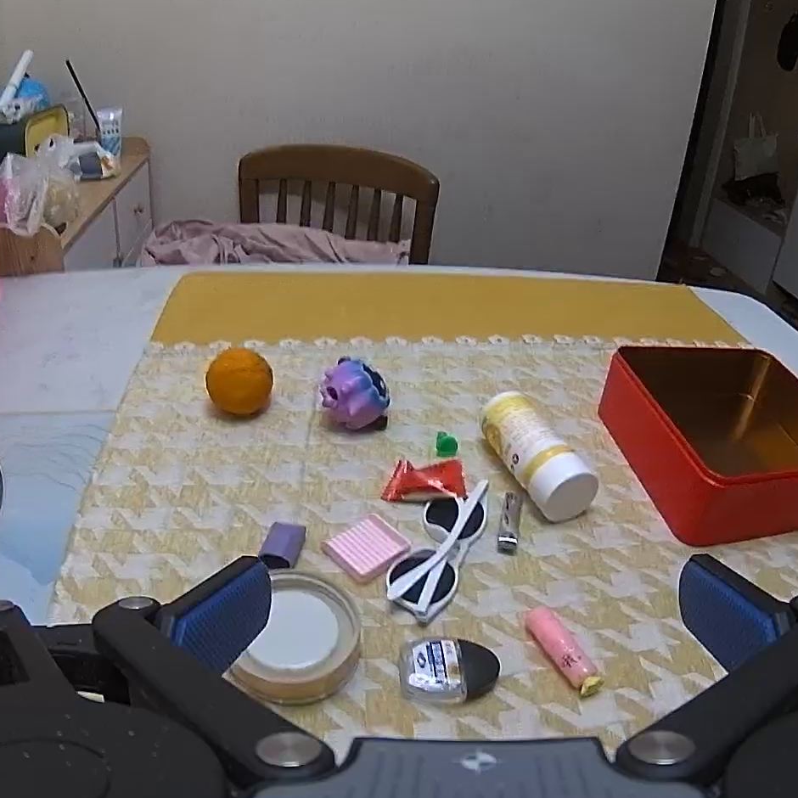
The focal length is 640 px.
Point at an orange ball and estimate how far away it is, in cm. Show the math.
Pixel: (238, 379)
Opposite edges: (239, 347), (239, 416)
Size in the image = 416 − 347 = 69 px
True size ≈ 5.5 cm
Depth = focal length × true size ÷ size in the image = 640 × 5.5 ÷ 69 = 51.0 cm
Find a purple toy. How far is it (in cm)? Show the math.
Pixel: (352, 390)
Opposite edges: (319, 389), (388, 399)
Size in the image = √((388 − 319)² + (399 − 389)²) = 70 px
True size ≈ 5.4 cm
Depth = focal length × true size ÷ size in the image = 640 × 5.4 ÷ 70 = 49.4 cm
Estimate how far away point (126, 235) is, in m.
1.026
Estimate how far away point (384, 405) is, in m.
0.495
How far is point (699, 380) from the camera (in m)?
0.595
